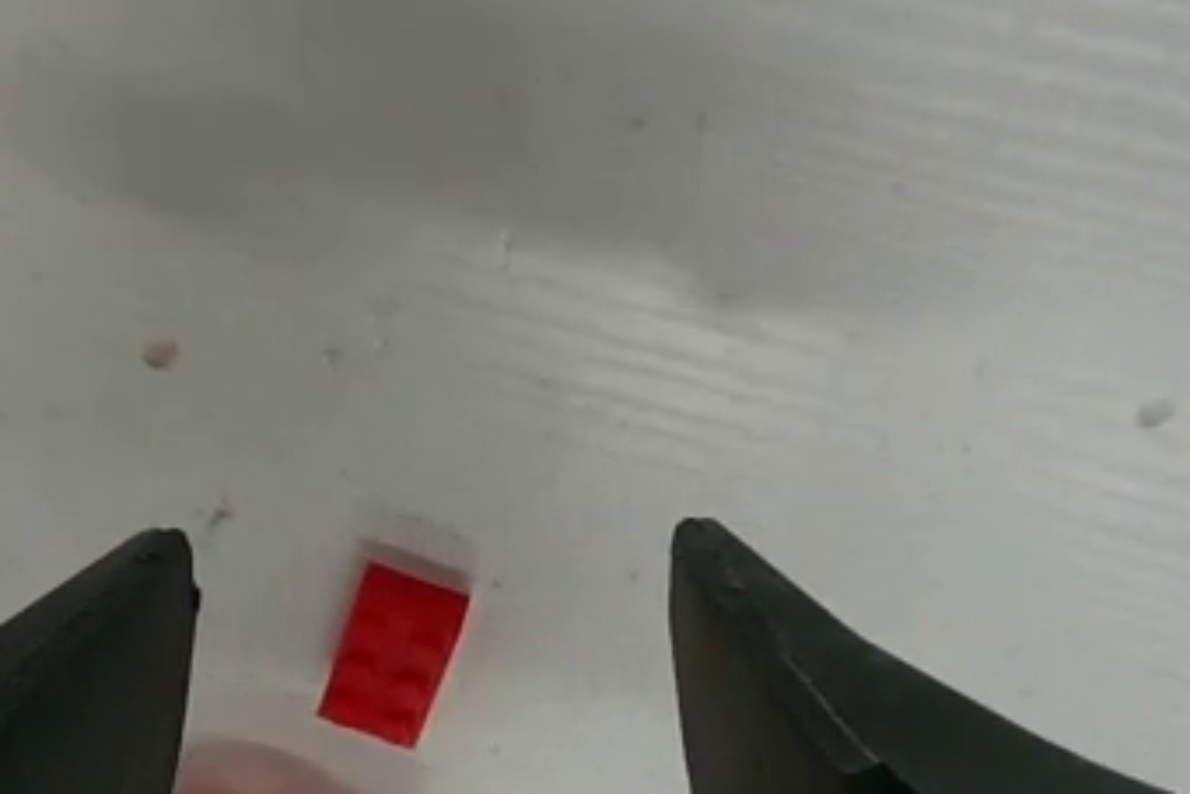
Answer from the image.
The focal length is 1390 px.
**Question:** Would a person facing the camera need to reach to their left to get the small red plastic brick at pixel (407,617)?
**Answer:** No.

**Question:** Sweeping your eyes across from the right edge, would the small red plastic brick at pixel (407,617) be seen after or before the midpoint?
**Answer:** After.

